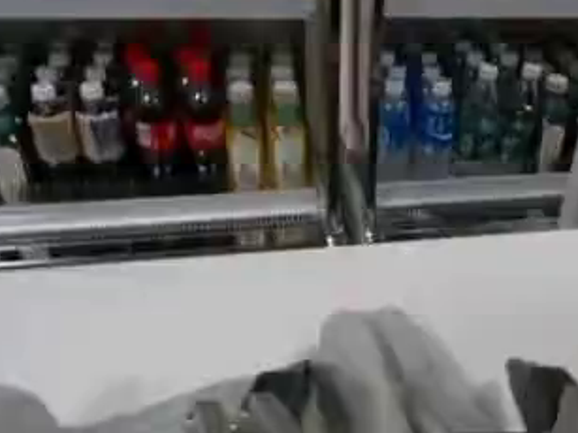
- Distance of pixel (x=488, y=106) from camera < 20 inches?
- Nope.
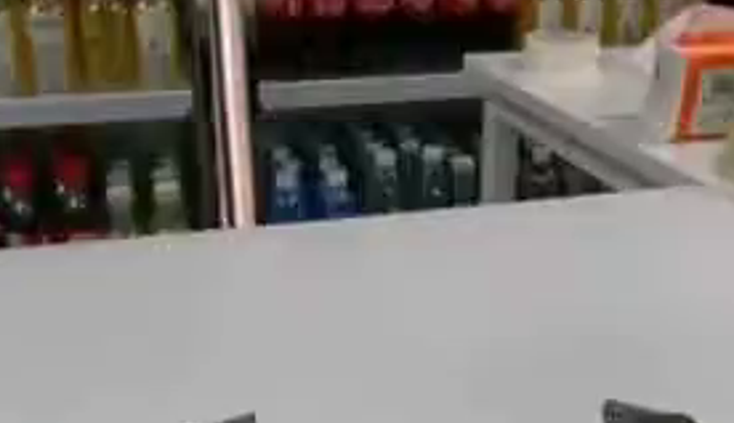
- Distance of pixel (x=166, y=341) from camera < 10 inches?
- Nope.
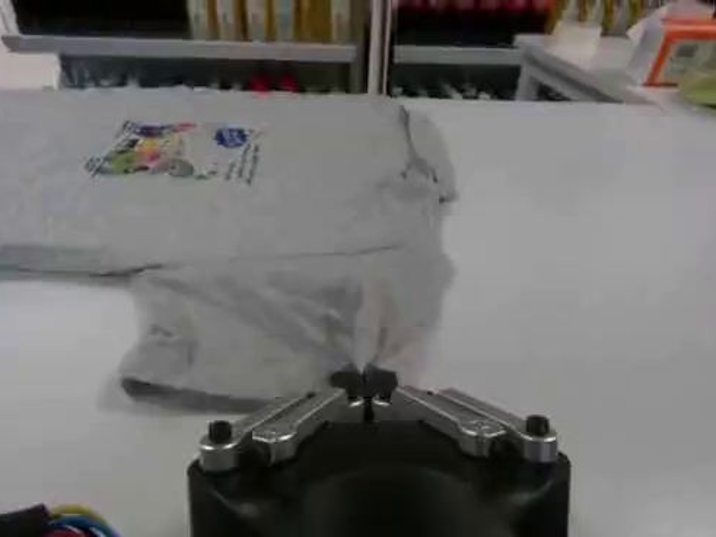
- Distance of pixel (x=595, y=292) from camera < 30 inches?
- Yep.
